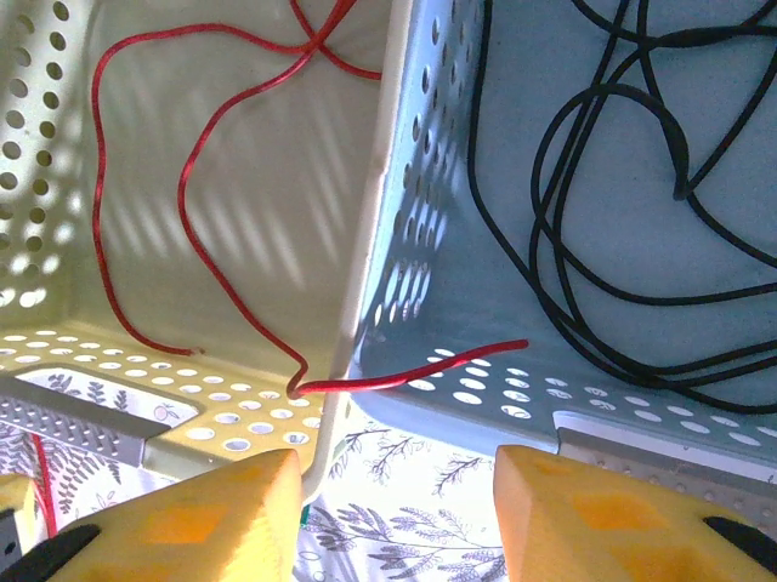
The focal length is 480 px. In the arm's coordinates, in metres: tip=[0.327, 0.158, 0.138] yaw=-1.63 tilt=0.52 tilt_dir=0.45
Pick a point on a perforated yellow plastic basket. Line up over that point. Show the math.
Perforated yellow plastic basket: at (267, 243)
Where the gripper would land: (434, 420)
Error right in the image ≈ -0.095 m
Error up in the image ≈ 0.062 m
Image right, in the arm's axes = (cos(yaw), sin(yaw)) = (cos(-1.63), sin(-1.63)) = (-0.059, -0.998)
Image up, in the arm's axes = (-sin(yaw), cos(yaw)) = (0.998, -0.059)
Move = error right × image right + error up × image up = -0.095 × (-0.059, -0.998) + 0.062 × (0.998, -0.059) = (0.067, 0.091) m
Target = tip + move = (0.327, 0.158) + (0.067, 0.091) = (0.394, 0.249) m
Length of the move = √(0.067² + 0.091²) = 0.113 m
Lined up already (within 0.02 m)? 0.113 ≥ 0.02, so no
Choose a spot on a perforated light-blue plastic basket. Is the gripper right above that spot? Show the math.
Perforated light-blue plastic basket: at (461, 243)
Where the gripper would land: (434, 420)
Error right in the image ≈ 0.000 m
Error up in the image ≈ 0.058 m
Image right, in the arm's axes = (cos(yaw), sin(yaw)) = (cos(-1.63), sin(-1.63)) = (-0.059, -0.998)
Image up, in the arm's axes = (-sin(yaw), cos(yaw)) = (0.998, -0.059)
Move = error right × image right + error up × image up = 0.000 × (-0.059, -0.998) + 0.058 × (0.998, -0.059) = (0.058, -0.003) m
Target = tip + move = (0.327, 0.158) + (0.058, -0.003) = (0.385, 0.155) m
Length of the move = √(0.058² + (-0.003)²) = 0.058 m
Lined up (within 0.02 m)? 0.058 ≥ 0.02, so no
